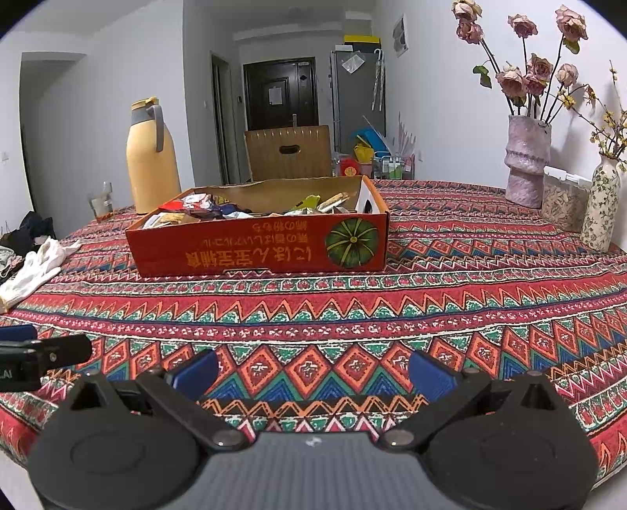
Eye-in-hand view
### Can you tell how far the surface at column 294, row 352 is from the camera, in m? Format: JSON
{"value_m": 0.225}

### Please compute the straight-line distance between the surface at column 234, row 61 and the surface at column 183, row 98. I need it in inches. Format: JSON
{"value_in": 79.1}

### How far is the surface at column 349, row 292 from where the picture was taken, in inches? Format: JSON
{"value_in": 11.6}

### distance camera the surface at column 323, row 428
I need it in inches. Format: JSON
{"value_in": 6.4}

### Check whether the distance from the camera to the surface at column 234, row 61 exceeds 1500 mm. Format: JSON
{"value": true}

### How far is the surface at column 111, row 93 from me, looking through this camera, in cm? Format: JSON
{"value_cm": 204.8}

